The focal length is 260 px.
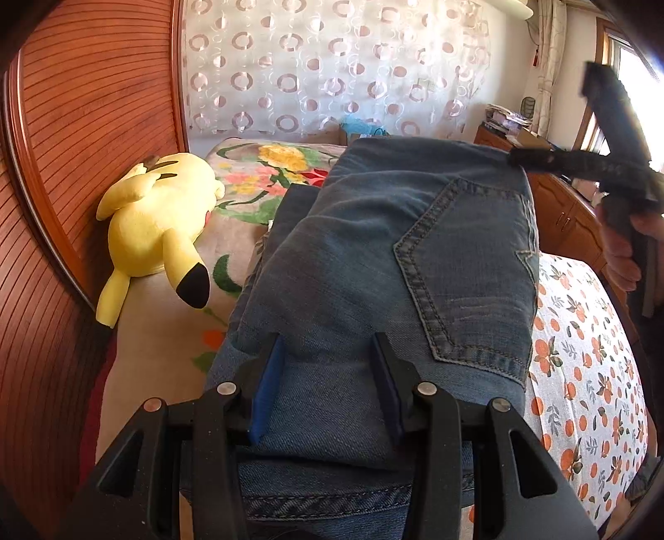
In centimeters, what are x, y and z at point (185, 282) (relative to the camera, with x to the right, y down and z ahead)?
(-21.1, 0.6, 34.3)

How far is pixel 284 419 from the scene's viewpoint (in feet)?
0.287

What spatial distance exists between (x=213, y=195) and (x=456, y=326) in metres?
0.613

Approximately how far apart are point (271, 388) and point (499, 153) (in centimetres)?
23.3

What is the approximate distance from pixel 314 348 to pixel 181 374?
1.134ft

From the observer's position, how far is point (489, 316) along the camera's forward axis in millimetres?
109

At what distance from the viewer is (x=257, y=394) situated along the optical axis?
76 mm

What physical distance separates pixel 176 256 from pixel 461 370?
0.401 meters

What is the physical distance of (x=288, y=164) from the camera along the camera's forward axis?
2.909ft

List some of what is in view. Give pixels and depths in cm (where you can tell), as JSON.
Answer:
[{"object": "reddish wooden headboard", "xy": [83, 125]}, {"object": "folded blue denim pants", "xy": [374, 258], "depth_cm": 13.5}, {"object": "stitched back pocket", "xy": [465, 274], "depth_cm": 12.6}]

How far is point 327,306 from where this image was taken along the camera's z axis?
0.388ft

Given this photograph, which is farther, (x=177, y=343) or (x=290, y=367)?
(x=177, y=343)

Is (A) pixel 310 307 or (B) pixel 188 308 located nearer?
(A) pixel 310 307

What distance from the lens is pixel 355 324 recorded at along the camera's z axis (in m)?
0.116

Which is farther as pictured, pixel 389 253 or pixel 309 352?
pixel 389 253

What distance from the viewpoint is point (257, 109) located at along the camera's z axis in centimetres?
142.2

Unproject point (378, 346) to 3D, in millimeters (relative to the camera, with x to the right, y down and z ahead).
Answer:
(22, 28, 102)

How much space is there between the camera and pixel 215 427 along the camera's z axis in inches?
2.30
